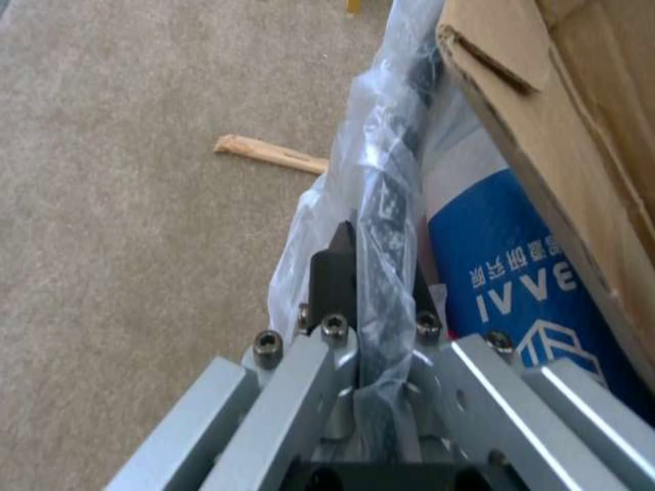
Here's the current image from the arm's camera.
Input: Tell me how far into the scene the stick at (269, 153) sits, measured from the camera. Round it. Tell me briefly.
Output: About 47 centimeters from the camera.
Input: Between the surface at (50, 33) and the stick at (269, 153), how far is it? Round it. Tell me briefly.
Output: Just about 38 centimeters.
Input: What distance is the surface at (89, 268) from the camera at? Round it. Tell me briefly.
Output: Around 39 centimeters.
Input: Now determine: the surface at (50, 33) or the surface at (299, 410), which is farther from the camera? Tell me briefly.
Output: The farther one is the surface at (50, 33).
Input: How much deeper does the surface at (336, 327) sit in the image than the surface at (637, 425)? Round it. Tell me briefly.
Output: The surface at (336, 327) is farther by 3 centimeters.
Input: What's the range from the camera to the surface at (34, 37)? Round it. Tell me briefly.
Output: Its depth is about 50 centimeters.
